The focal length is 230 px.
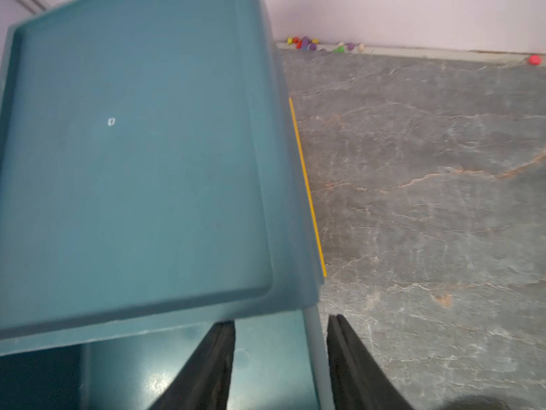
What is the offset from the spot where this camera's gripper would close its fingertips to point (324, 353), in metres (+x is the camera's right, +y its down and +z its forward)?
(0.022, 0.019, 0.017)

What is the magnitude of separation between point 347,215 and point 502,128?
0.712ft

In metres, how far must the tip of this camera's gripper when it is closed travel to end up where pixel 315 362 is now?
0.020

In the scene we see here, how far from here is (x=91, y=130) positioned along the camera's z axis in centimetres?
12.7

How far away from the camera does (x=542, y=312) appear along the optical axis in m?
0.237

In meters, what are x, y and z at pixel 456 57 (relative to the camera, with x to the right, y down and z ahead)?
(0.257, -0.192, 0.309)

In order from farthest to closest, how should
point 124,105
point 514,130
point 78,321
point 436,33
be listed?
point 436,33, point 514,130, point 124,105, point 78,321

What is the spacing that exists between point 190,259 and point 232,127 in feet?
0.191

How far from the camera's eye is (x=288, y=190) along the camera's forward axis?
0.092 meters

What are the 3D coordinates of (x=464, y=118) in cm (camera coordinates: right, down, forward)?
(25.1, -10.5, 29.2)

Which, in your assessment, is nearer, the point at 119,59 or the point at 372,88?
the point at 119,59

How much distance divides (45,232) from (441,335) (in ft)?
1.161

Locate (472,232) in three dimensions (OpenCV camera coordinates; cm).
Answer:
(23.6, 3.0, 26.6)

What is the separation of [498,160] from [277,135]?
327 mm

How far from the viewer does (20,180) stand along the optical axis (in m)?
0.132

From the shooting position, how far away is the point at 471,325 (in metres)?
0.249

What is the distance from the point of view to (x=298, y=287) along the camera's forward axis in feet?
0.275

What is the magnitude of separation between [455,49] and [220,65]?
1.218 ft

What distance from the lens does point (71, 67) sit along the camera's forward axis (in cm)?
14.3

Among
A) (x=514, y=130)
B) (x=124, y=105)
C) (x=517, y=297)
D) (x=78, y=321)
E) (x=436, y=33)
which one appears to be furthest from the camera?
(x=436, y=33)

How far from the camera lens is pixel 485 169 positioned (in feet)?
0.902

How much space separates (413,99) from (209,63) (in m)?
0.307

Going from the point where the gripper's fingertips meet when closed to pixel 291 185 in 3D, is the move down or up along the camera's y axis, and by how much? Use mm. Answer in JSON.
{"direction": "up", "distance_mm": 56}

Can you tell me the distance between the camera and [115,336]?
0.094 m

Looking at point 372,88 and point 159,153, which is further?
point 372,88

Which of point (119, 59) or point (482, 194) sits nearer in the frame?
point (119, 59)

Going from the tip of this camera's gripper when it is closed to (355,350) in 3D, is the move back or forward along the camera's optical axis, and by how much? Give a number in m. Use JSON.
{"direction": "back", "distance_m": 0.023}
